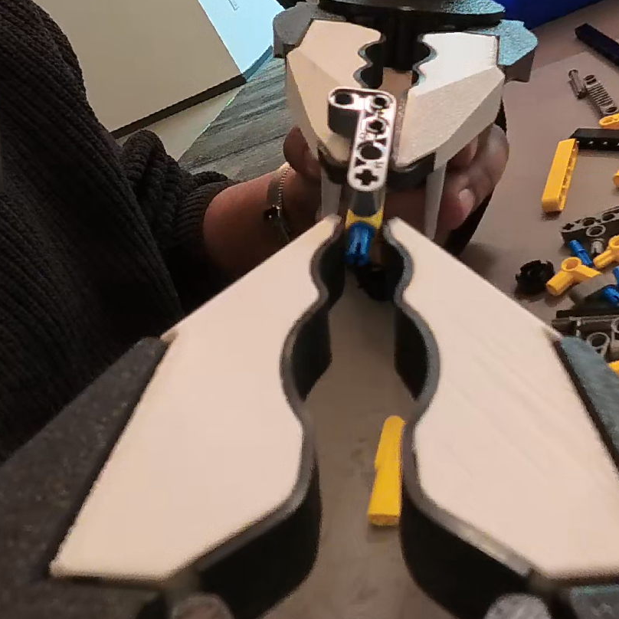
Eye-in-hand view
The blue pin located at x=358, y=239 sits 13 centimeters from the camera.
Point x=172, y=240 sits 40 centimeters from the camera.
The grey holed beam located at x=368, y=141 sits 13 centimeters from the camera.
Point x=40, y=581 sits 7 centimeters from the camera.
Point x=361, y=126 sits 13 centimeters from the camera.
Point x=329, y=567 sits 20 centimeters from the camera.
